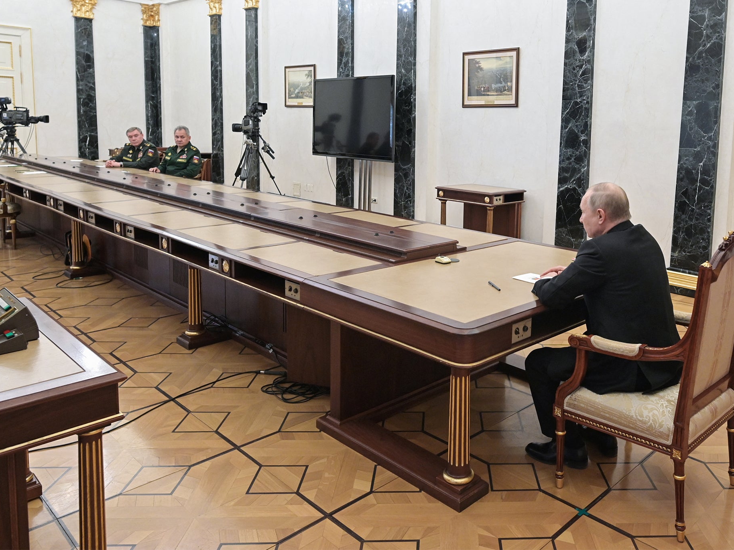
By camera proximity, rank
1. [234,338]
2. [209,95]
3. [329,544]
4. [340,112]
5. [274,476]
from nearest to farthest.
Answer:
1. [329,544]
2. [274,476]
3. [234,338]
4. [340,112]
5. [209,95]

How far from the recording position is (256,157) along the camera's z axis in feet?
29.9

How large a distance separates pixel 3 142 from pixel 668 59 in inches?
310

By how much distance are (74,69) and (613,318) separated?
10162mm

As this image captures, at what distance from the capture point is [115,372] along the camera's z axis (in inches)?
65.2

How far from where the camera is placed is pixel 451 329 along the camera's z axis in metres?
2.17

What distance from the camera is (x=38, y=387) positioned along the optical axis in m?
1.55

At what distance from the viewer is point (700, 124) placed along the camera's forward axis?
5.10m

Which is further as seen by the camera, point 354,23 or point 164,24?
point 164,24

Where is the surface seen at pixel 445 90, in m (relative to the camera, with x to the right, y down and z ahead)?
(0.80, -1.89, 6.96)

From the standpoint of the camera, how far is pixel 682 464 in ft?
7.26

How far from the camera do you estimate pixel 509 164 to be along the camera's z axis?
6497 millimetres

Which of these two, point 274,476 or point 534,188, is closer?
point 274,476

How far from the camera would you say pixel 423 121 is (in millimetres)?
7144

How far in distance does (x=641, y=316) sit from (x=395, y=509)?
1103mm

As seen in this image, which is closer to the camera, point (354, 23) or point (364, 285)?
point (364, 285)

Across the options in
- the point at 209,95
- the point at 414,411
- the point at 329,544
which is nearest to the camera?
the point at 329,544

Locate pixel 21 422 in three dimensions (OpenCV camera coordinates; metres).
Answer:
(-0.76, 0.32, 1.48)

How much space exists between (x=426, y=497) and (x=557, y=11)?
15.8ft

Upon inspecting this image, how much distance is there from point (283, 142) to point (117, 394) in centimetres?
776

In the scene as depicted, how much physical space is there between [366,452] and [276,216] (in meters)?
1.75

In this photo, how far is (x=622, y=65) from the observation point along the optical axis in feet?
18.1

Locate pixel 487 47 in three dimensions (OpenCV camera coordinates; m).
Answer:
(1.15, -2.18, 6.52)
